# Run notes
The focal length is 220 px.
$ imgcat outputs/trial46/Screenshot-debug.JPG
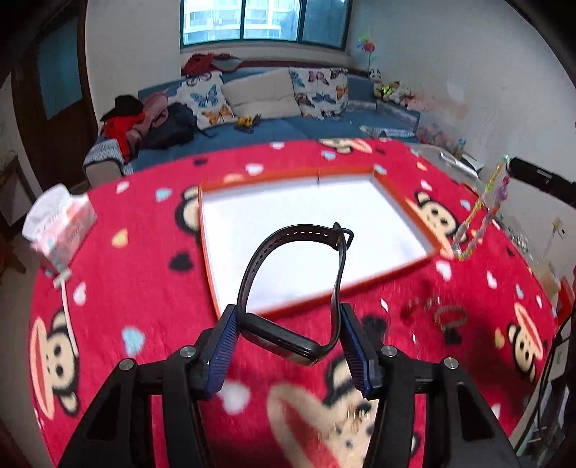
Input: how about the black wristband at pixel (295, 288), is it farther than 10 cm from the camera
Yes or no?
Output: Yes
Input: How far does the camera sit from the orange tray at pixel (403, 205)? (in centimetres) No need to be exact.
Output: 32
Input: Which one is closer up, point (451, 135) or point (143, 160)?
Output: point (143, 160)
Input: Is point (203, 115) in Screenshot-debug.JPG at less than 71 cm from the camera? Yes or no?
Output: No
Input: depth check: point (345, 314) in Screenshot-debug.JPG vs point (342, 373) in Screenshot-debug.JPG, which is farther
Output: point (342, 373) in Screenshot-debug.JPG
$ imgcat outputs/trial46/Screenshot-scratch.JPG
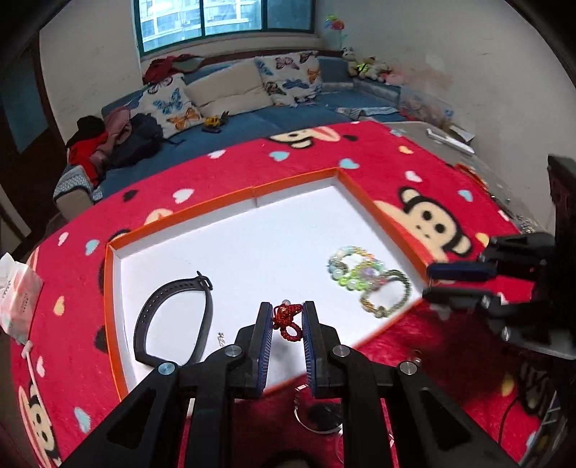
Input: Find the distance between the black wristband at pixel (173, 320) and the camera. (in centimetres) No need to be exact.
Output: 18
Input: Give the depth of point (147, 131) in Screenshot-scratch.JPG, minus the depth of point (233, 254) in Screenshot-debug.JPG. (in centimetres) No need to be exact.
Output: 68
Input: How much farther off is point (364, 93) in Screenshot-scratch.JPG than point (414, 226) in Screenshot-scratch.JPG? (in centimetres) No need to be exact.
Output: 138
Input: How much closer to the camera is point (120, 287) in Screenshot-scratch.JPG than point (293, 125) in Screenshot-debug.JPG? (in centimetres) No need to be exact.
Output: 120
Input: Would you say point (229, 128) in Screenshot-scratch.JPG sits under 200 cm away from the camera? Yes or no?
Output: Yes
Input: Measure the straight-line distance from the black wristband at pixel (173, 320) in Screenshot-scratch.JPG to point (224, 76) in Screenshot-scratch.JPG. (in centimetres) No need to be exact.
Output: 169
